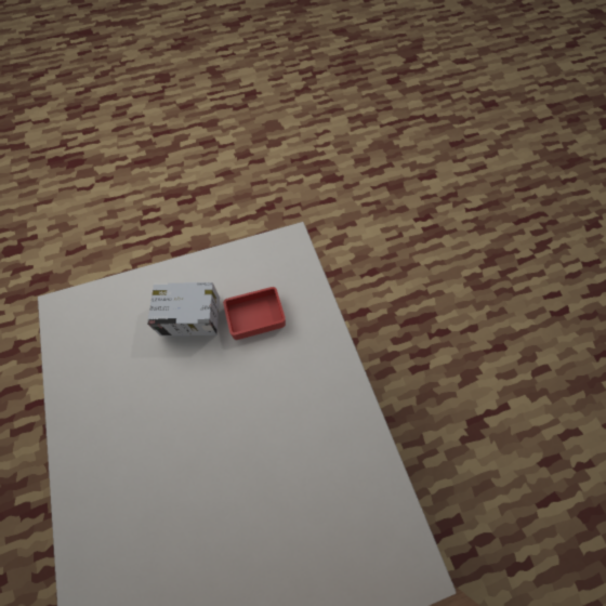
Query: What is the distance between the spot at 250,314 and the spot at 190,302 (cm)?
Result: 15.1cm.
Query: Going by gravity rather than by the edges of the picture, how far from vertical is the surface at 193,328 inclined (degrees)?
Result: 1 degree.
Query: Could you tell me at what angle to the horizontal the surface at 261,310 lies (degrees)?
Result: 0 degrees.
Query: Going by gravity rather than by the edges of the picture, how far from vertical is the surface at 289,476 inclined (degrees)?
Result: 90 degrees.
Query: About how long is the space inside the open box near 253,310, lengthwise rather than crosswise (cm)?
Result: 12.4cm.
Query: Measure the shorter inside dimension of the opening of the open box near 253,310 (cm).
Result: 8.7cm.
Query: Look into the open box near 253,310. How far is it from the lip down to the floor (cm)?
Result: 3.4cm.
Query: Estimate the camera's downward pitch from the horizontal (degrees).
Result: 66 degrees.
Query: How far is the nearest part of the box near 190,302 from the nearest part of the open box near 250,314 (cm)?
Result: 1.8cm.
